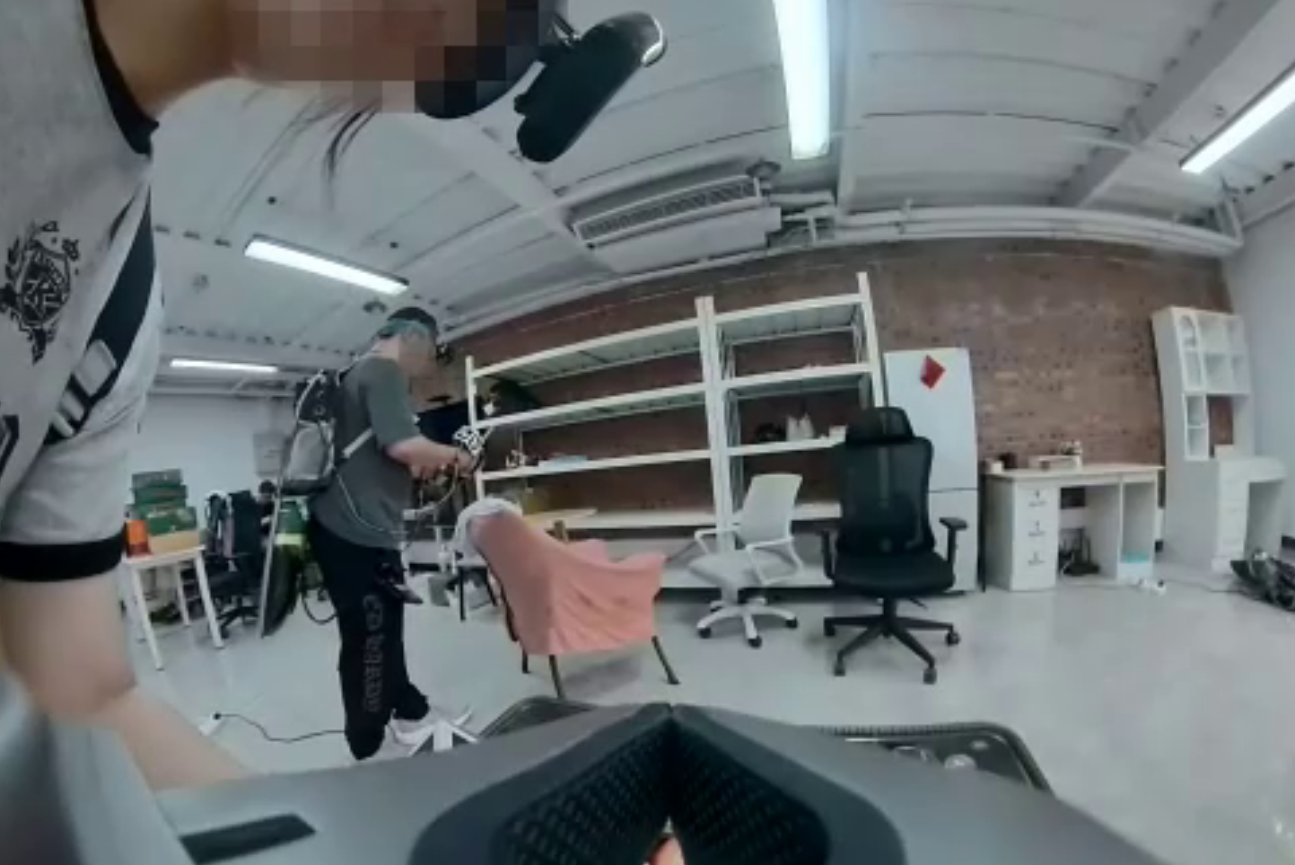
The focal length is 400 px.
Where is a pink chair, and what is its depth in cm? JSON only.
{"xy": [580, 578], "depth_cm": 130.4}
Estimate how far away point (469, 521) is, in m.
1.336
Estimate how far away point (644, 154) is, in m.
1.868
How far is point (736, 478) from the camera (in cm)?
258.5
